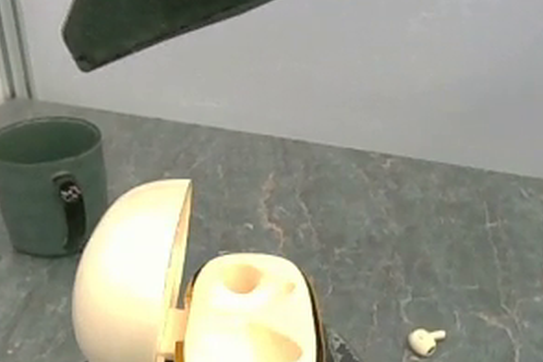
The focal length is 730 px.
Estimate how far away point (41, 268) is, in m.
0.57
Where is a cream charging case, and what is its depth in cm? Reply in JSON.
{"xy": [242, 340], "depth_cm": 11.1}
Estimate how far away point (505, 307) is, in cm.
53.2
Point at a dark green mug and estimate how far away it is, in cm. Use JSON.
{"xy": [45, 220], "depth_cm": 55.9}
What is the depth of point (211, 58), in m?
0.81
